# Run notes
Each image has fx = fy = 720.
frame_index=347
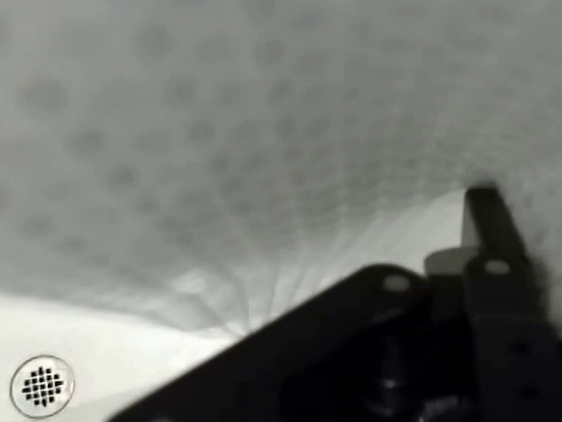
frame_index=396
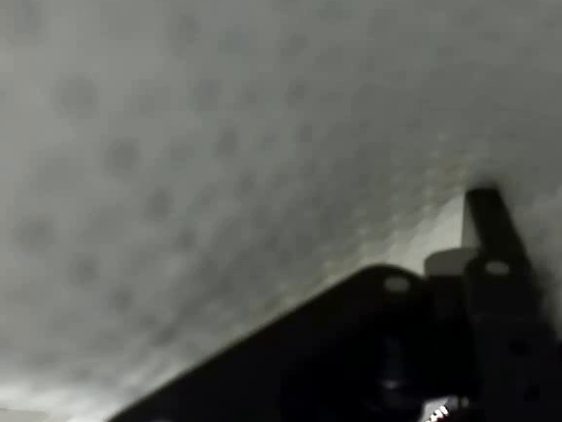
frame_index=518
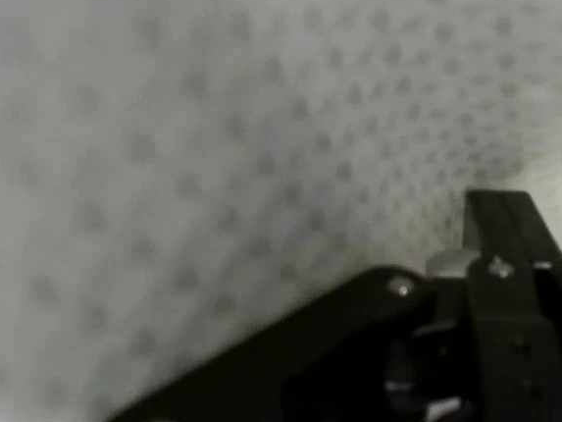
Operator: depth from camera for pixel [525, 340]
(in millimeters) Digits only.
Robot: 97
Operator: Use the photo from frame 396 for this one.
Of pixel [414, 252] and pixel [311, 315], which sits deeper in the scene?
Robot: pixel [414, 252]
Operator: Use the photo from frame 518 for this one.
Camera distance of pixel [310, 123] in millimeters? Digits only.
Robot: 130
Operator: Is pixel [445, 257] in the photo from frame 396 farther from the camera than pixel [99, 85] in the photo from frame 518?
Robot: Yes
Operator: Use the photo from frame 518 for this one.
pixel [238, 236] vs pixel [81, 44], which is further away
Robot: pixel [238, 236]
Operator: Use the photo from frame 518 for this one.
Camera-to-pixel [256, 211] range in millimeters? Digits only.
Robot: 126
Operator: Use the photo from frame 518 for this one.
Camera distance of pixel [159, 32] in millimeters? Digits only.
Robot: 106
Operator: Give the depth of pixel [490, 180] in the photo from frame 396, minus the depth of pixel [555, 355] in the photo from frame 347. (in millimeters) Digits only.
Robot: 63
